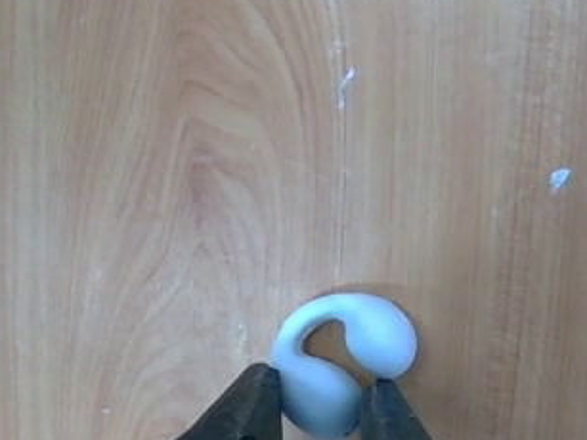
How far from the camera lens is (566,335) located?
13.7 cm

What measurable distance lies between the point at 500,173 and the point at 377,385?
4.1cm

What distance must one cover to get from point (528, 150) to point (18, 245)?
0.102m

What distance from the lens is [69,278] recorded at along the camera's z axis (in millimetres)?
168

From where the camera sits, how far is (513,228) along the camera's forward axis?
138 millimetres

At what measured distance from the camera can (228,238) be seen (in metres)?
0.156

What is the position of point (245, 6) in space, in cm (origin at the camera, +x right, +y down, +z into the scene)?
(-0.8, -3.7, 14.9)

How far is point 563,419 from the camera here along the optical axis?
139mm

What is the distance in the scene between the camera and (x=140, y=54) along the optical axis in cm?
15.7

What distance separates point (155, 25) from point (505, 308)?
0.081 m

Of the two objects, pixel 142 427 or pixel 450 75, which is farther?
pixel 142 427

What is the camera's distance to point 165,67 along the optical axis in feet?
0.510

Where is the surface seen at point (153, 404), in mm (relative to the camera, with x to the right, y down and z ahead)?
(-28, 37, 165)

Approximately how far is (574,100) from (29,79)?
0.102 m

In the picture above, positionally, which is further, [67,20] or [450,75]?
[67,20]

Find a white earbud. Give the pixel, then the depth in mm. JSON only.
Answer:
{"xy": [350, 339], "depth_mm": 146}

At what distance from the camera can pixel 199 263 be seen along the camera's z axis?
15.8 centimetres
